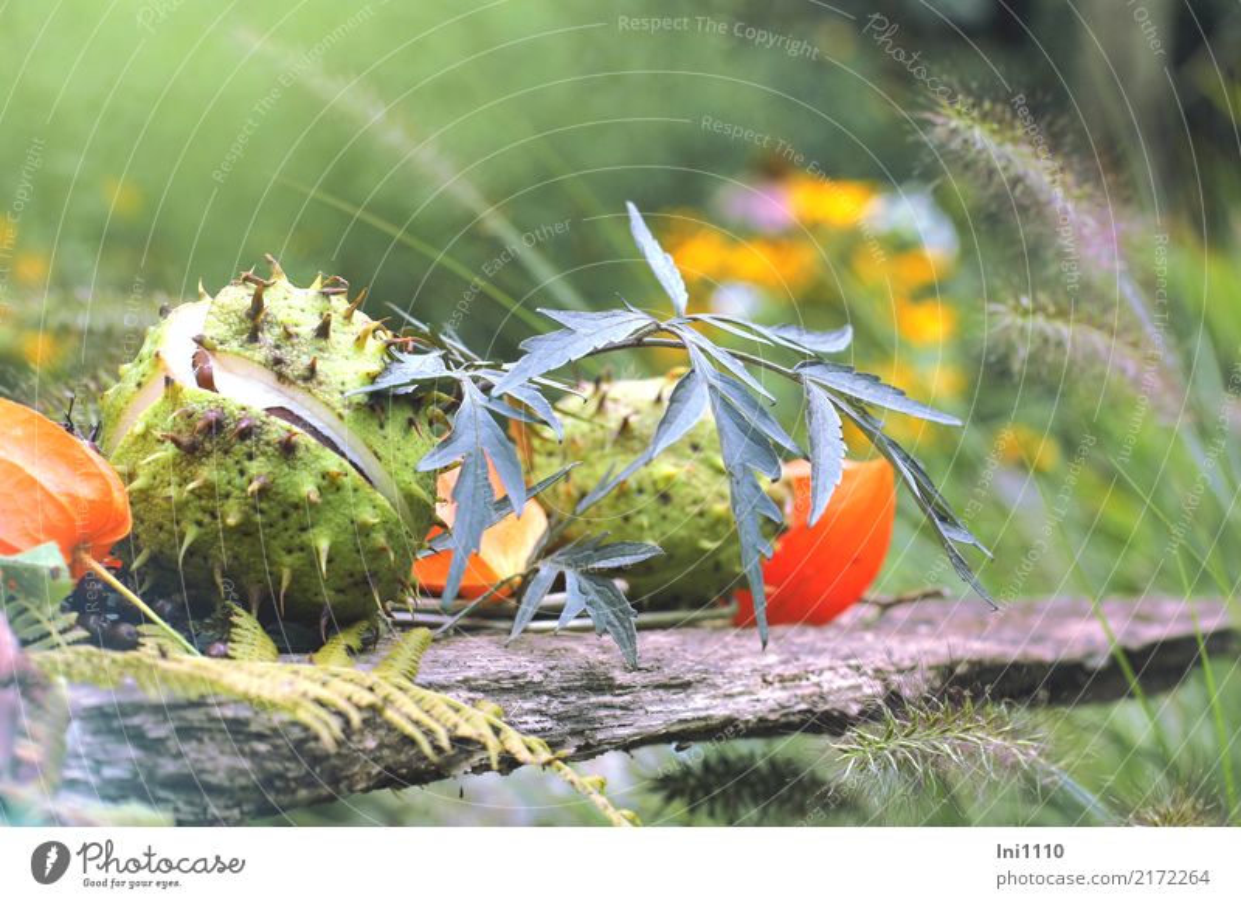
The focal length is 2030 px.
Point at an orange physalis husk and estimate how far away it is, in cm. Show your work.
Location: (827, 546)
Opposite edges: (774, 622), (886, 461)
Apparent size = √((886 − 774)² + (622 − 461)²) = 196 px
Physical size ≈ 3.7 cm
Depth = focal length × physical size / apparent size = 2030 × 3.7 / 196 = 38.3 cm
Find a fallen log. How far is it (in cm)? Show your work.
Location: (639, 700)
Opposite edges: (72, 765), (1226, 626)
Apparent size = √((1226 − 72)² + (765 − 626)²) = 1162 px
Physical size ≈ 19.5 cm
Depth = focal length × physical size / apparent size = 2030 × 19.5 / 1162 = 34.1 cm
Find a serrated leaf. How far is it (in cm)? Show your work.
Location: (748, 495)
Opposite edges: (714, 387), (763, 644)
Apparent size = √((763 − 714)² + (644 − 387)²) = 262 px
Physical size ≈ 3.9 cm
Depth = focal length × physical size / apparent size = 2030 × 3.9 / 262 = 30.2 cm
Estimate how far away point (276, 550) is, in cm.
30.3
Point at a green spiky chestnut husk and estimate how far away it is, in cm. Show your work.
Location: (270, 455)
Opposite edges: (190, 303), (360, 616)
Apparent size = √((360 − 190)² + (616 − 303)²) = 356 px
Physical size ≈ 5.4 cm
Depth = focal length × physical size / apparent size = 2030 × 5.4 / 356 = 30.8 cm
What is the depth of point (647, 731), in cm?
32.5
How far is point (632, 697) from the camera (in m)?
0.333
